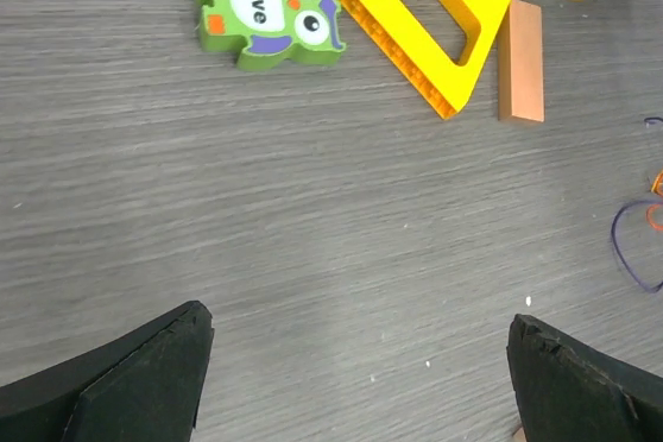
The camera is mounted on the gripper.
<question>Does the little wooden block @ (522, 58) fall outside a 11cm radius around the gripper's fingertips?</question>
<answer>yes</answer>
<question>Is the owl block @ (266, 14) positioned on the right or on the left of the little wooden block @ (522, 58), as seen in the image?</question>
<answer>left</answer>
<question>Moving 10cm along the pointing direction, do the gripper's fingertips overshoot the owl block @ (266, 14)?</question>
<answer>no</answer>
